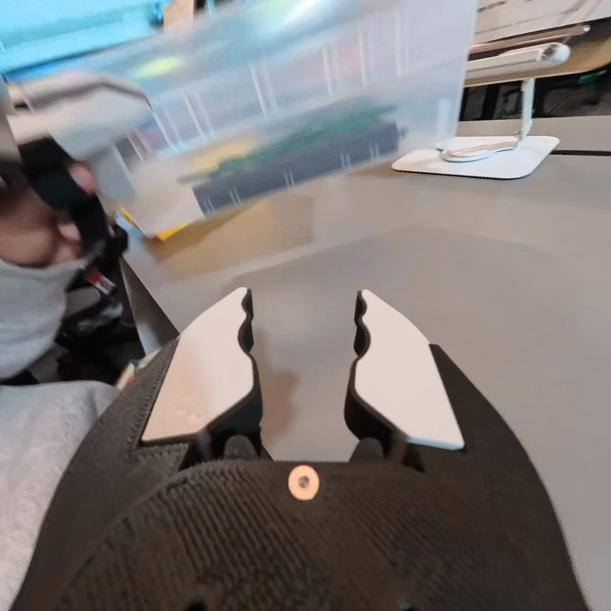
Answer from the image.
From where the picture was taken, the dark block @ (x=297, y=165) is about 199 mm away.
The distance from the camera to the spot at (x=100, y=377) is 1071 mm.
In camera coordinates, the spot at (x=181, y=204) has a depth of 208 mm.
